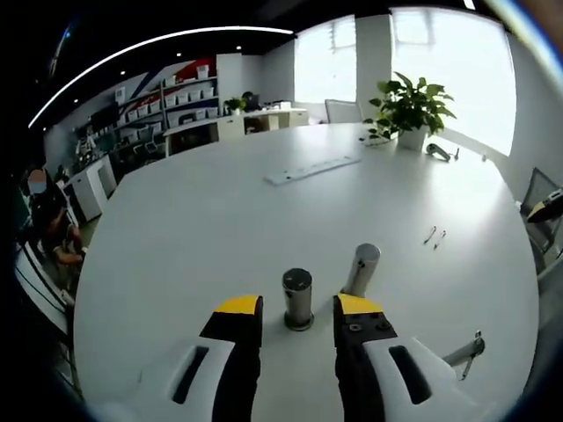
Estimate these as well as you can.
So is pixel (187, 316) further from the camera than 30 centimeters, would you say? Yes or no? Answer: No
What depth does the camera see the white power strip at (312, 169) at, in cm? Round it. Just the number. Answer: 44
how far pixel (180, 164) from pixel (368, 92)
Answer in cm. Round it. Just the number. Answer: 276
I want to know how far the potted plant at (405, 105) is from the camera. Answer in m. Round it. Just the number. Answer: 0.58
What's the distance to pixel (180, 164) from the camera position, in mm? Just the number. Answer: 535
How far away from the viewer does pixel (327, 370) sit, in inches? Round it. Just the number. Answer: 4
